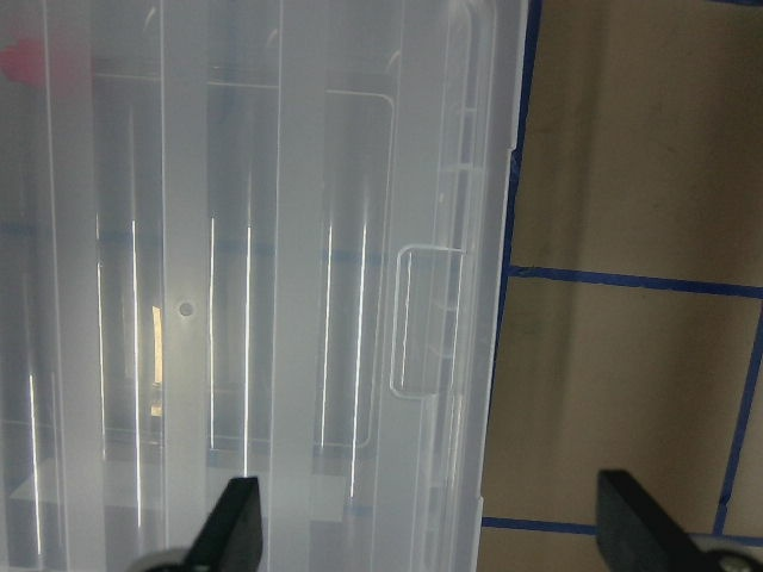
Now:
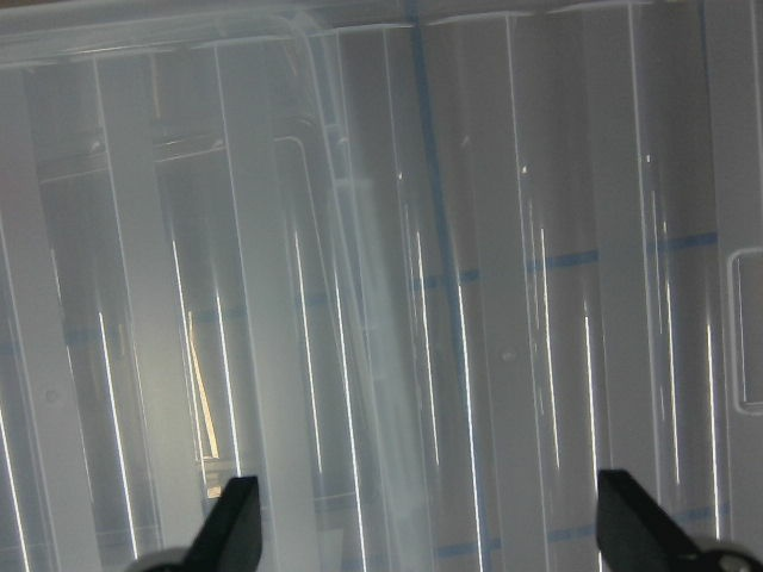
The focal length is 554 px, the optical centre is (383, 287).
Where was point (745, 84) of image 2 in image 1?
out of view
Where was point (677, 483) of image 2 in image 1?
hidden
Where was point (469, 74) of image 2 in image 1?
[575, 77]
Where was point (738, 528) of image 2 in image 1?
hidden
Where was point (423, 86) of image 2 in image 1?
[529, 78]
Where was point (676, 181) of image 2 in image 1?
[738, 231]
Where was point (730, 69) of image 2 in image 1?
out of view
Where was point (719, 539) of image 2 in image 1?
hidden
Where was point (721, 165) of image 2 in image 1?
out of view
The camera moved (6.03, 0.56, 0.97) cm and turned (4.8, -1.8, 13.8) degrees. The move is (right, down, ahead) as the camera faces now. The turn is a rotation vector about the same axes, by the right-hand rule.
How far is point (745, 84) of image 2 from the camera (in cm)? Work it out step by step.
Same point in image 1: out of view, so can't triangulate
Estimated depth ≈ 45.0 cm
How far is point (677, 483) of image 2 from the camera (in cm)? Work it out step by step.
Same point in image 1: hidden, so can't triangulate
Estimated depth ≈ 47.6 cm
